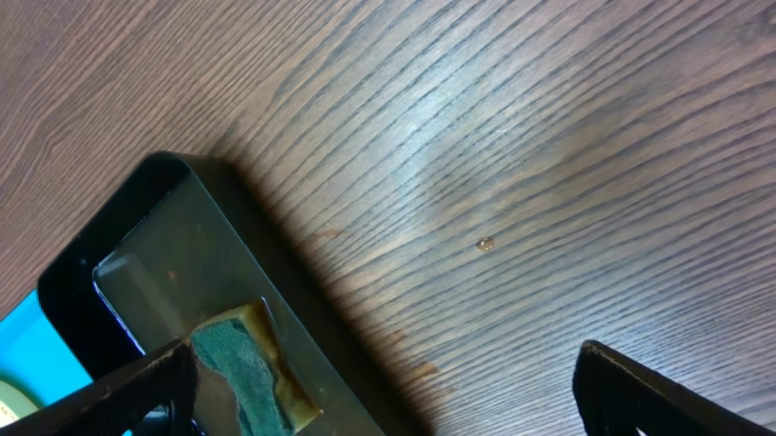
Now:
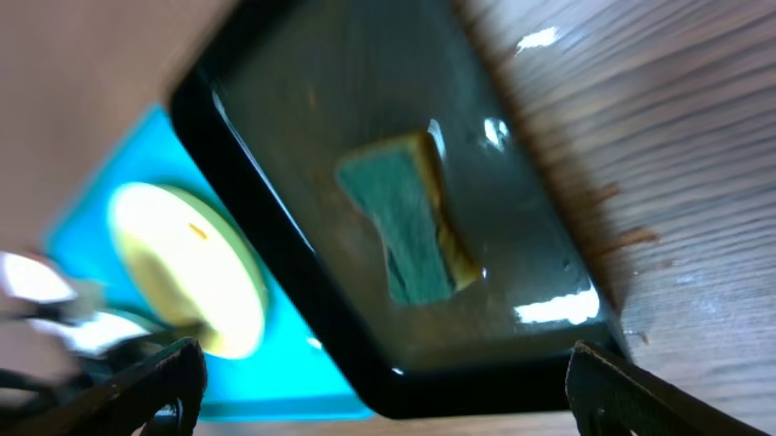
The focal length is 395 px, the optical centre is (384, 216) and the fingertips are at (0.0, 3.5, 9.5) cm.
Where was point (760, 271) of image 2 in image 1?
[506, 389]
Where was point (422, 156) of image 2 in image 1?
[254, 321]
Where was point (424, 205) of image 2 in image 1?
[260, 361]
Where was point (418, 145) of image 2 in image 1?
[249, 313]
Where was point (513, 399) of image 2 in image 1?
out of view
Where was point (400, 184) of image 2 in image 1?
[237, 346]
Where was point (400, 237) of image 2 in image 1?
[242, 390]
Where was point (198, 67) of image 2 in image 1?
[68, 253]
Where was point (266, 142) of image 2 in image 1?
[134, 309]
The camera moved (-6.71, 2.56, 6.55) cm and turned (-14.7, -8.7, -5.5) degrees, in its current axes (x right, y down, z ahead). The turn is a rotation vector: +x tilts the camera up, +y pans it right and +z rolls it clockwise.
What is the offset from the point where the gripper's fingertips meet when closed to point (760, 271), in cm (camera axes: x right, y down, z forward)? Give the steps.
Same point in image 1: (506, 389)
Lens distortion: small
With the camera's turn undone = (506, 389) rotated by (14.7, 8.7, 5.5) degrees = (550, 297)
Disparity in x = 550 - 760 = -210 px
Pixels from centre = 550 - 384 = 166 px
Depth = (focal length * move right - pixels from centre * move ahead) / disparity = (395 * (-6.71) - 166 * 6.55) / (-210) = (-2650.45 - 1087.3) / (-210) = -3737.75 / (-210) = 17.8 cm
Right of the camera: about 17.2 cm
Down from the camera: about 2.5 cm
Offset = (right, down, depth) - fingertips = (17.2, 2.5, 17.8) - (0.0, 3.5, 9.5) = (17.2, -1.0, 8.3) cm
Between the fingers? no
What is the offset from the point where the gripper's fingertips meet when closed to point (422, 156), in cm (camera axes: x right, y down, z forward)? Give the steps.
Same point in image 1: (254, 321)
Lens distortion: small
With the camera's turn undone = (254, 321) rotated by (14.7, 8.7, 5.5) degrees = (317, 206)
Disparity in x = 317 - 422 = -105 px
Pixels from centre = 317 - 384 = -67 px
Depth = (focal length * move right - pixels from centre * move ahead) / disparity = (395 * (-6.71) - (-67) * 6.55) / (-105) = (-2650.45 - (-438.85)) / (-105) = -2211.6 / (-105) = 21.1 cm
Right of the camera = (x - centre x) * depth / focal length = (422 - 384) * 21.1 / 395 = 2.0 cm
Down from the camera = (y - centre y) * depth / focal length = (156 - 216) * 21.1 / 395 = -3.2 cm
Offset = (right, down, depth) - fingertips = (2.0, -3.2, 21.1) - (0.0, 3.5, 9.5) = (2.0, -6.7, 11.6) cm
Between the fingers? no
